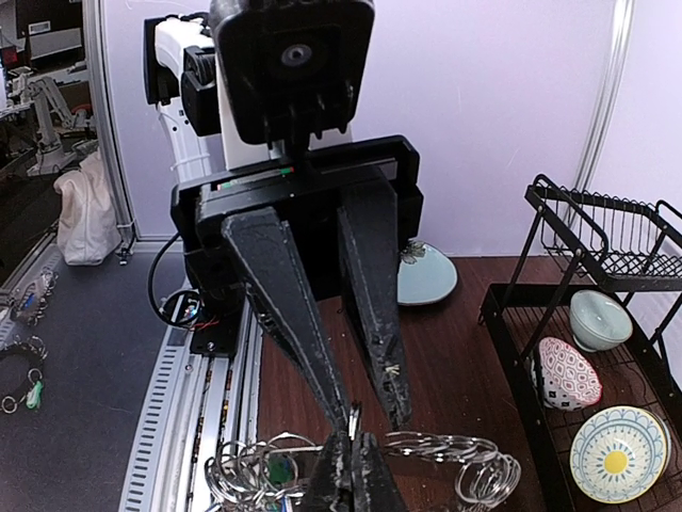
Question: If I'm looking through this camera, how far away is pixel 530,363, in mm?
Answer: roughly 420mm

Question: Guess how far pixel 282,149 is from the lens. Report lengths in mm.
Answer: roughly 143mm

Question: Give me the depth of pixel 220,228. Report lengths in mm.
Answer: roughly 117mm

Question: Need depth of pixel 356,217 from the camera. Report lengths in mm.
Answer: roughly 118mm

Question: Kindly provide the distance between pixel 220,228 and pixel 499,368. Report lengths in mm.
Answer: roughly 497mm

